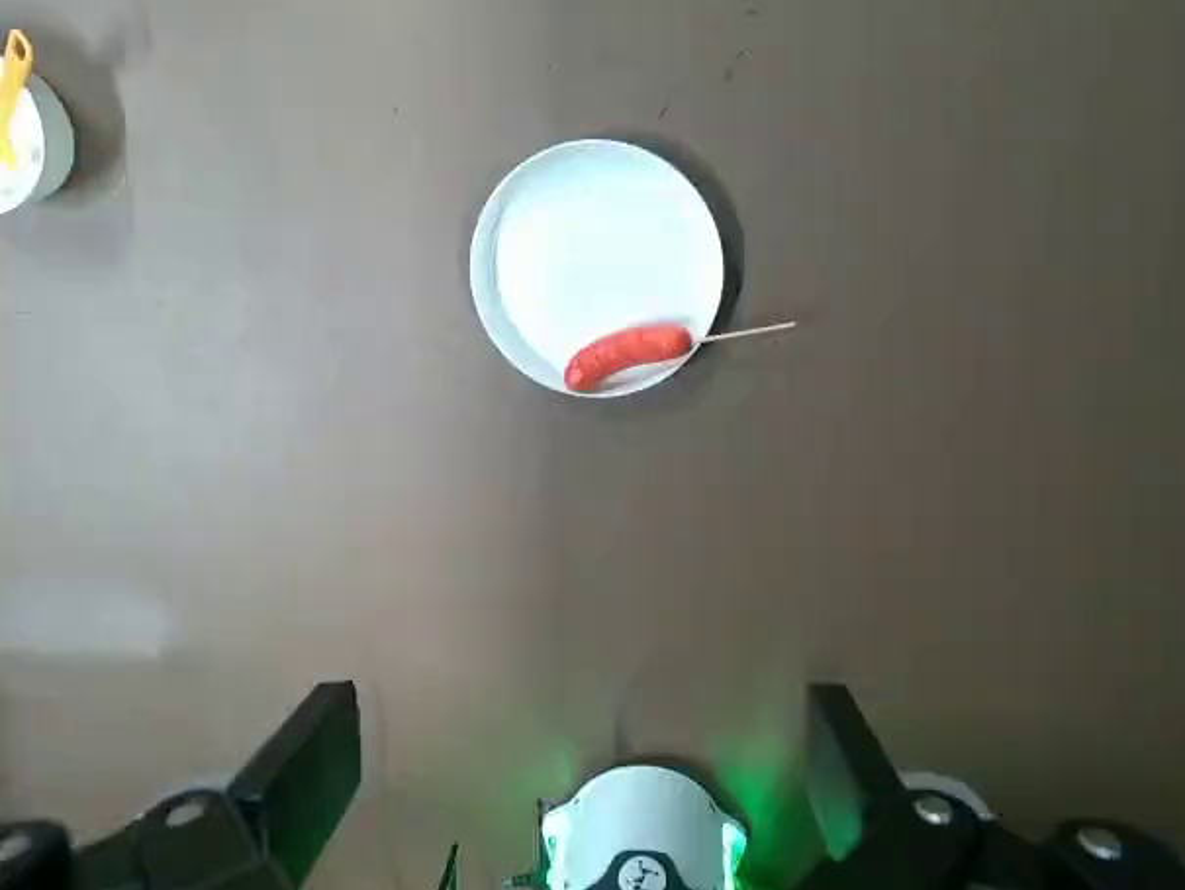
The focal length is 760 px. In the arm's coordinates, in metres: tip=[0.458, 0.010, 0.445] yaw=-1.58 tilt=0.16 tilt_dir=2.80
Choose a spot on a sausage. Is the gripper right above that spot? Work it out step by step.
Sausage: pixel (627, 355)
Spot straight below the gripper: (648, 351)
Error right in the image ≈ -0.016 m
Error up in the image ≈ -0.003 m
Image right, in the arm's axes = (cos(yaw), sin(yaw)) = (cos(-1.58), sin(-1.58)) = (-0.009, -1.000)
Image up, in the arm's axes = (-sin(yaw), cos(yaw)) = (1.000, -0.009)
Move = error right × image right + error up × image up = -0.016 × (-0.009, -1.000) + (-0.003) × (1.000, -0.009) = (-0.003, 0.016) m
Goal = tip + move = (0.458, 0.010) + (-0.003, 0.016) = (0.455, 0.026) m
Distance to move = √((-0.003)² + 0.016²) = 0.016 m
Lined up (within 0.02 m)? 0.016 < 0.02, so yes
